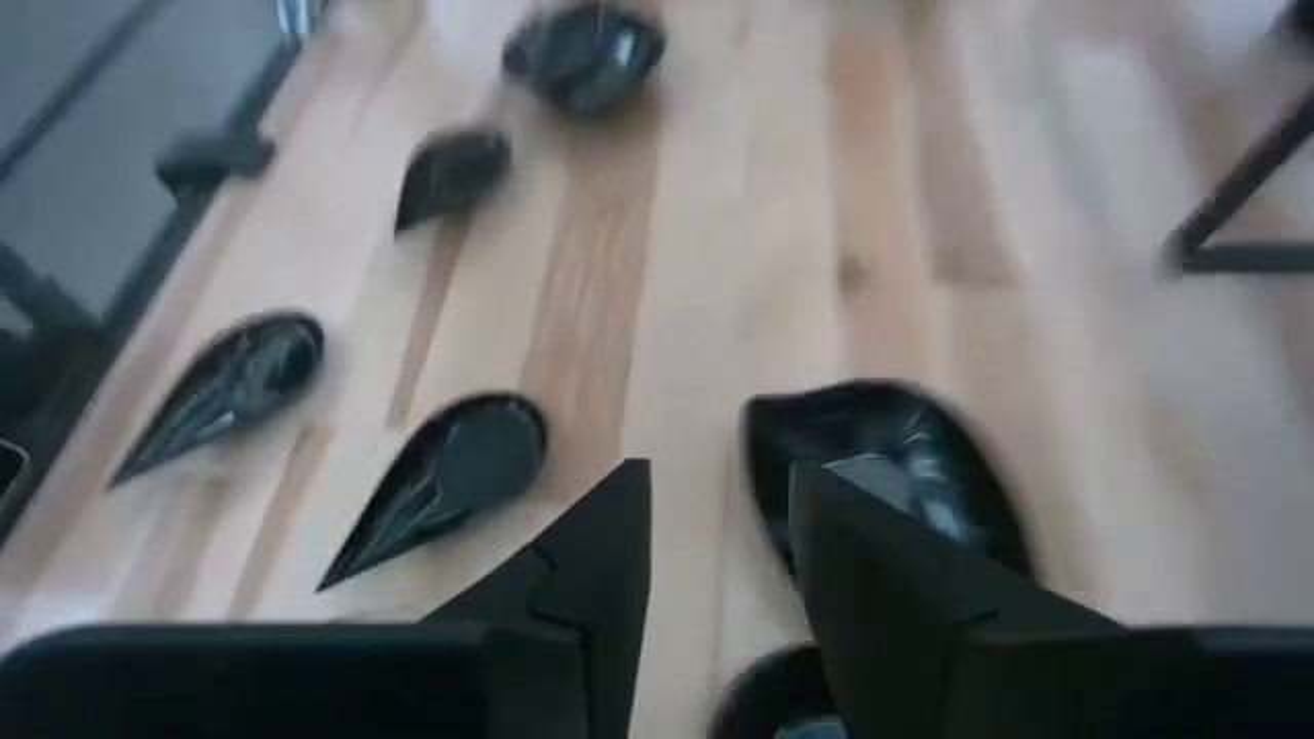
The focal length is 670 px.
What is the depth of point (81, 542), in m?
0.255
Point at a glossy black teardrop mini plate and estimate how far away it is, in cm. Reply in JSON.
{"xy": [467, 464], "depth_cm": 25.1}
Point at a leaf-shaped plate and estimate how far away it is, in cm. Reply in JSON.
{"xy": [458, 167], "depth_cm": 33.9}
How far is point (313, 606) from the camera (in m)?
0.239
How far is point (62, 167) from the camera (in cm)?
37.0
